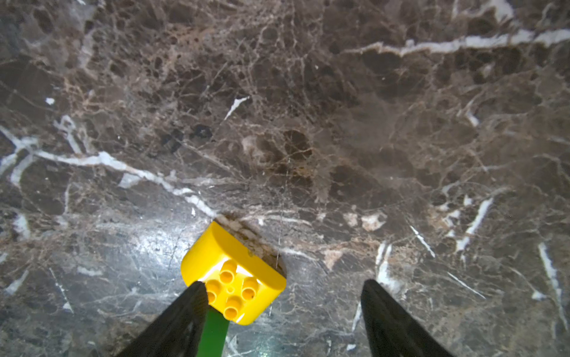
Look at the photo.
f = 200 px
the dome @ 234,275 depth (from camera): 11.4 cm
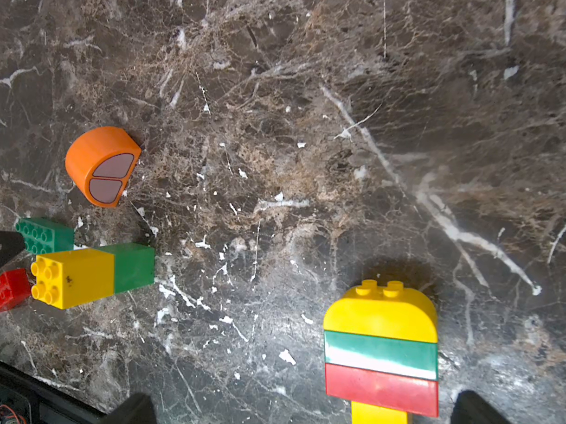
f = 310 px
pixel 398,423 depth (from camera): 16.4 cm
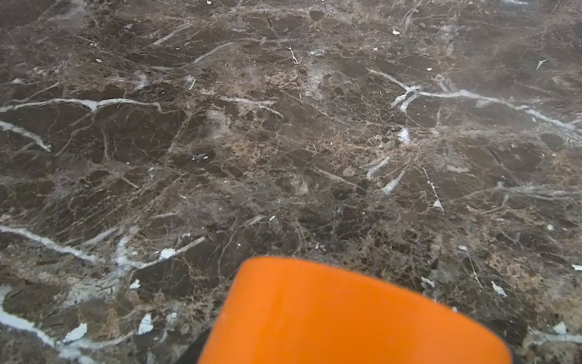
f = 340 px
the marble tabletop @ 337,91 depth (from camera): 28.4 cm
